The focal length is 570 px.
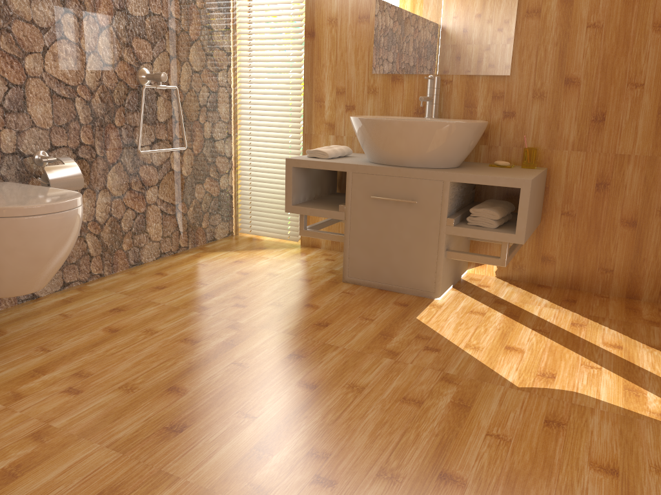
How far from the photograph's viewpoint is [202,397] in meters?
1.67

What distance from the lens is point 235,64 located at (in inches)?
131

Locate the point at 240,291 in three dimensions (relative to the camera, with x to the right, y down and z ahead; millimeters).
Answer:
(-405, 199, 2578)

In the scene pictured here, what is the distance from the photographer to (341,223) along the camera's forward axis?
325 cm

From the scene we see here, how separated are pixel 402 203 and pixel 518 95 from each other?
30.8 inches

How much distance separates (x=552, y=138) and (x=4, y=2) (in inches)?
91.3

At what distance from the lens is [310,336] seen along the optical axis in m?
2.13

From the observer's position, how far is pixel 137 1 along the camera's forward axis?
8.60 ft

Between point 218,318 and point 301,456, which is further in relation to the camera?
point 218,318

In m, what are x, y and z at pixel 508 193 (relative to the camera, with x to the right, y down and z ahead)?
(0.87, -0.27, 2.80)

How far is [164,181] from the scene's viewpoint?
2946 millimetres

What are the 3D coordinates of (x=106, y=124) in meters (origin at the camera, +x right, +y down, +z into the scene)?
(-1.01, -0.55, 2.57)

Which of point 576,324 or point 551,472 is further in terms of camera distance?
point 576,324

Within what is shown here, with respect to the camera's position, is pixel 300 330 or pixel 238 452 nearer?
pixel 238 452

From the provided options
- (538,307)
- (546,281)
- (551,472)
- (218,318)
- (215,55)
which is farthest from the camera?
(215,55)

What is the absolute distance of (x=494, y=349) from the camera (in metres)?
2.06

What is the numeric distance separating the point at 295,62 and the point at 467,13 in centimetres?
98

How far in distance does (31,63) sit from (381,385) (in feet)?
5.88

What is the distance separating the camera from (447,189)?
7.95ft

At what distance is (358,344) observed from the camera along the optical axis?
207 cm

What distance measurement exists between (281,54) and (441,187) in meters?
1.35

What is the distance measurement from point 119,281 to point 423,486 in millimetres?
1835

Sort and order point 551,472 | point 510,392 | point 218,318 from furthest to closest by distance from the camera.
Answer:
point 218,318
point 510,392
point 551,472
